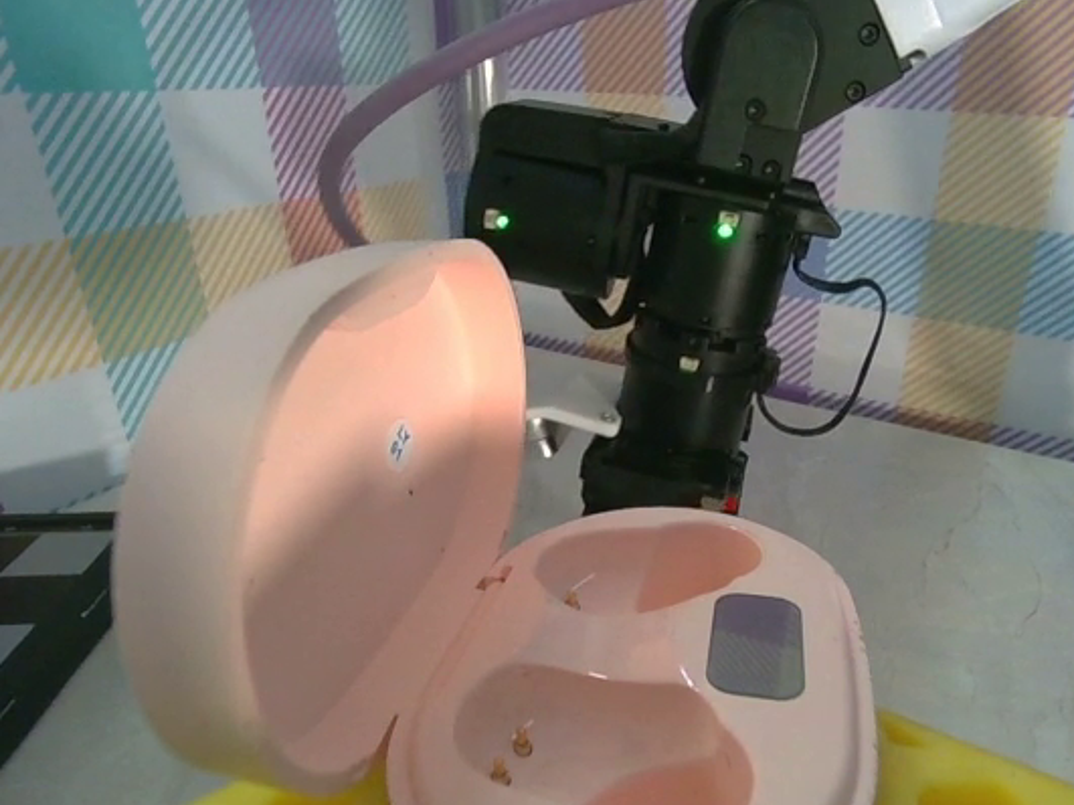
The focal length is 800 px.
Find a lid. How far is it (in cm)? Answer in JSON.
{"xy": [320, 494], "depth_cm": 6.8}
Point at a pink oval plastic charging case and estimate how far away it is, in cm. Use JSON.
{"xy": [617, 710], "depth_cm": 6.6}
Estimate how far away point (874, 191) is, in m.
0.708
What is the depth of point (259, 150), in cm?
63.6
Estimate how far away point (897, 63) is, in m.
0.255
